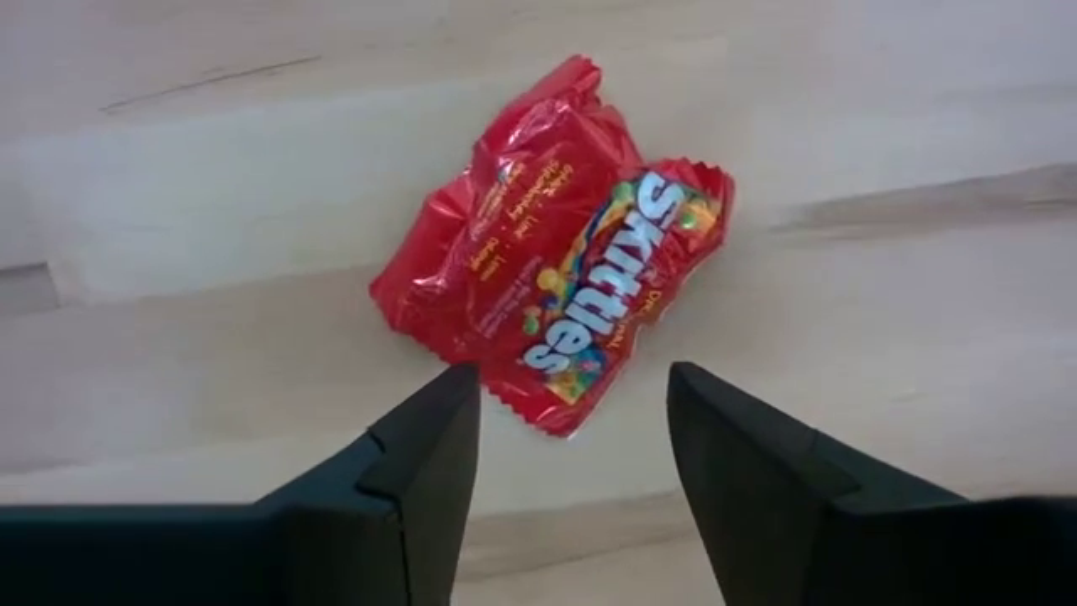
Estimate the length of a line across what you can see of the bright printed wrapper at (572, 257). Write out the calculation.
Real span ≈ 6.2 cm
Edges: (463, 173), (655, 321)
Apparent span = √((655 − 463)² + (321 − 173)²) = 242 px
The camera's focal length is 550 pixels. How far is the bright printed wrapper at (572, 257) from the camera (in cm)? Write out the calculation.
Distance from the camera = focal length × real span / apparent span = 550 × 6.2 / 242 = 14.1 cm
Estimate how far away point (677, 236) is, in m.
0.13
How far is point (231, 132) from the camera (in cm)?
14.2
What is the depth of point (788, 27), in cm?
13.6
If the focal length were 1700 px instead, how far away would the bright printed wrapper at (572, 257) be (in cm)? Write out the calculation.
Distance from the camera = focal length × real span / apparent span = 1700 × 6.2 / 242 = 43.6 cm
